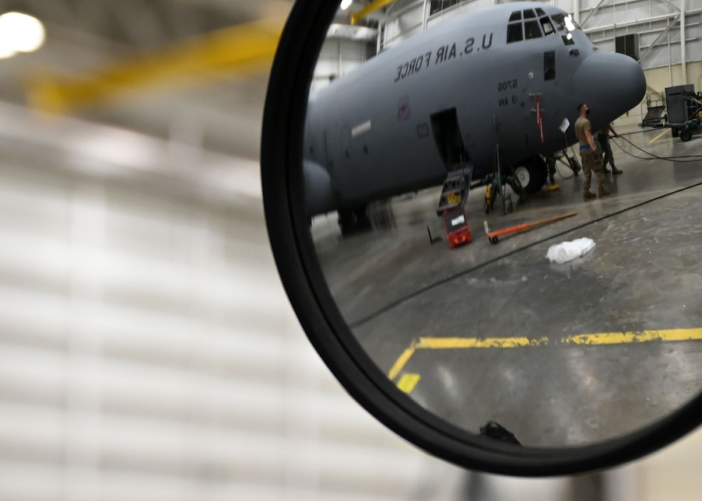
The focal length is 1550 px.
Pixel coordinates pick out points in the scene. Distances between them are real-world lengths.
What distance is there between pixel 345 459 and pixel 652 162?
111 feet

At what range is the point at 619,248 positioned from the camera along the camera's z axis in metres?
1.26

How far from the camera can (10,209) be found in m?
28.5

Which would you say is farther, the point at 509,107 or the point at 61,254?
the point at 61,254

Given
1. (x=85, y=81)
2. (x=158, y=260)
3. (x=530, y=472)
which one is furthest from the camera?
(x=158, y=260)

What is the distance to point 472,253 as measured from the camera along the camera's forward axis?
134 centimetres

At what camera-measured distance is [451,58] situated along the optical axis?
134cm

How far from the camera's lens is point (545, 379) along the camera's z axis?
4.18ft

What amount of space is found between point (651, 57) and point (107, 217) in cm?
2944

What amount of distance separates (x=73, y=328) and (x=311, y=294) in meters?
28.1

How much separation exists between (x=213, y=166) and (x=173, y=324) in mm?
3311

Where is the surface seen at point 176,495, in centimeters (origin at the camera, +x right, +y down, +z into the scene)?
(-345, 486, 3049)

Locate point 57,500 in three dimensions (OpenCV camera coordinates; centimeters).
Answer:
(-541, 462, 2835)

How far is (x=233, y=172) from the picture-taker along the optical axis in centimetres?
3171

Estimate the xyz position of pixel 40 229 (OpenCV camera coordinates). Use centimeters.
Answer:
(-586, -40, 2893)

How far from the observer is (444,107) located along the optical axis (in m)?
1.33

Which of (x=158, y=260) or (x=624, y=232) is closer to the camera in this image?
(x=624, y=232)

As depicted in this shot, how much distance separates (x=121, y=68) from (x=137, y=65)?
0.41m

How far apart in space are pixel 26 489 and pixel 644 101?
90.4ft

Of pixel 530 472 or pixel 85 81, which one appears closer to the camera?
pixel 530 472

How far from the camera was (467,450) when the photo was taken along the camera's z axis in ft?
4.26

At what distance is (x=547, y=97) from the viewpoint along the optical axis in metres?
1.28

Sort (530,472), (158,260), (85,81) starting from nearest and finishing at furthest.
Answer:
(530,472), (85,81), (158,260)
